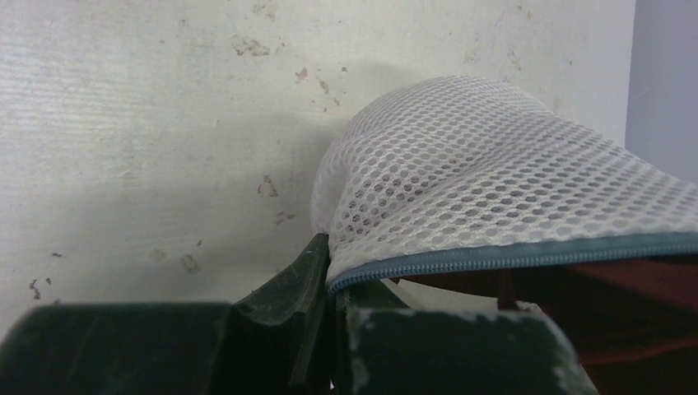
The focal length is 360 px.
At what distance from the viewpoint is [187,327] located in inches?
1.26

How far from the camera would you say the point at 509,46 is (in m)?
0.35

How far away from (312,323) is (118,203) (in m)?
0.14

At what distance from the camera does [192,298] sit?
7.50 inches

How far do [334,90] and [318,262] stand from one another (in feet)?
0.51

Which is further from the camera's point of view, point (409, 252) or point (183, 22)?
point (183, 22)

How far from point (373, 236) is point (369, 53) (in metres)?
0.19

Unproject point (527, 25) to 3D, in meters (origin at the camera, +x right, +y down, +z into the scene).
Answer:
(0.188, -0.184, 0.368)

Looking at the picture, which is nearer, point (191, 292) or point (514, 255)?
point (514, 255)

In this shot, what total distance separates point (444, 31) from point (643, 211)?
0.26m

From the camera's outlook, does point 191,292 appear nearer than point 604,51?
Yes

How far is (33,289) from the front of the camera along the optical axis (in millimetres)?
151

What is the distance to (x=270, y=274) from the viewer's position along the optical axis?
0.711ft

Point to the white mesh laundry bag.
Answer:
(495, 164)

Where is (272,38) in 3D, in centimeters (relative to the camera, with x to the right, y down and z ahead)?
(-4.3, -9.5, 20.5)

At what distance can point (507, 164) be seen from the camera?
9.5cm

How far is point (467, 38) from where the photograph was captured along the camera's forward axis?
0.31 meters

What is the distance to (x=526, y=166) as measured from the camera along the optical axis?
9.3 cm
